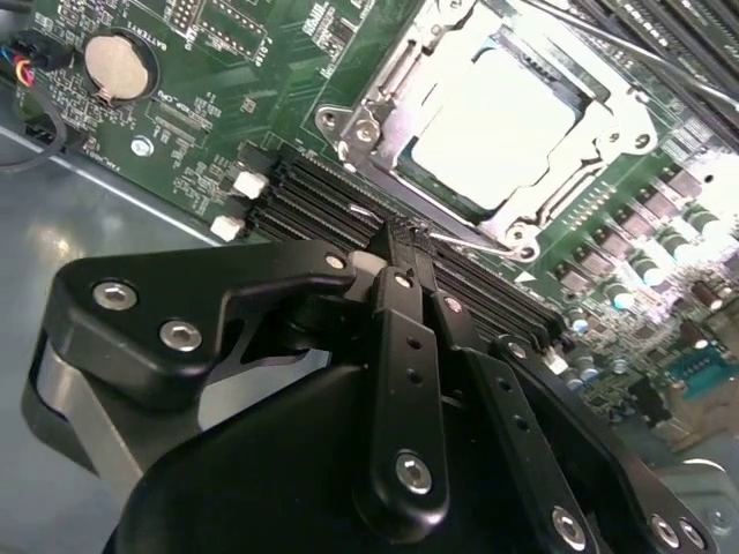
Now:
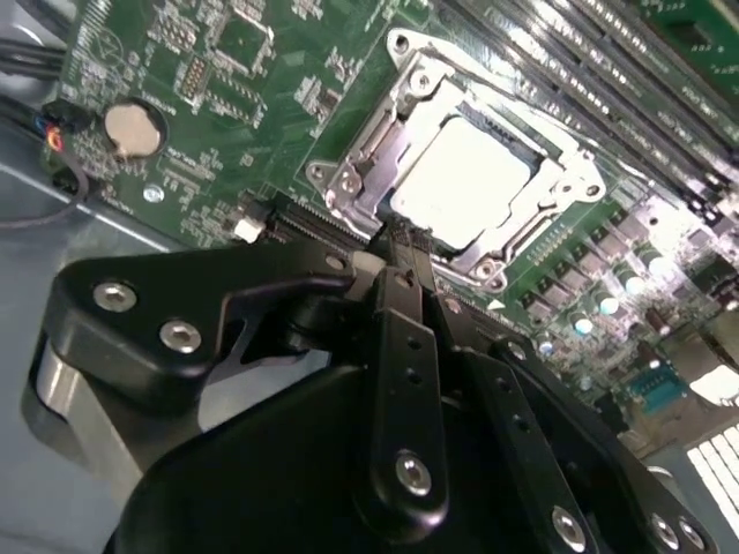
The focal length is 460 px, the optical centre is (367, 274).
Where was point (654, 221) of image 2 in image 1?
[709, 177]
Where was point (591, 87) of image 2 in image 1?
[650, 12]
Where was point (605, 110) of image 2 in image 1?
[663, 42]
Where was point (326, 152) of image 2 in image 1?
[339, 95]
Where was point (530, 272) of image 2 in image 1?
[565, 239]
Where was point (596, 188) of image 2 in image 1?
[646, 138]
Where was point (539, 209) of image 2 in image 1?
[581, 163]
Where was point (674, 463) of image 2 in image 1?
[723, 454]
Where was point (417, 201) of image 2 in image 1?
[440, 155]
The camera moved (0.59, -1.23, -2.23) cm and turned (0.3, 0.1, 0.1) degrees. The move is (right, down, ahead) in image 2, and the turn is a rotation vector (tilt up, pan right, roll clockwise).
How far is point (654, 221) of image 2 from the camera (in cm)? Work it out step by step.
Match in image 1: (709, 177)
Lens distortion: small
Corrected for the turn = (709, 177) rotated by (-0.3, -0.1, -0.1) degrees = (707, 179)
Disparity in x = 707 − 654 = 53 px
Pixels from centre = 707 − 367 = 340 px
Depth = (focal length × move right − pixels from centre × move ahead) ÷ disparity = (460 × 0.59 − 340 × (-2.23)) ÷ 53 = (271.4 − (-758.2)) ÷ 53 = 1029.6 ÷ 53 = 19.4 cm
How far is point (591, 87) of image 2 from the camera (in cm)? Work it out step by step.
Match in image 1: (650, 12)
Lens distortion: small
Corrected for the turn = (650, 12) rotated by (-0.3, -0.1, -0.1) degrees = (648, 15)
Disparity in y = 15 − 87 = -72 px
Pixels from centre = 15 − 274 = -259 px
Depth = (focal length × move down − pixels from centre × move ahead) ÷ disparity = (460 × (-1.23) − (-259) × (-2.23)) ÷ (-72) = (-565.8 − 577.57) ÷ (-72) = -1143.37 ÷ (-72) = 15.9 cm
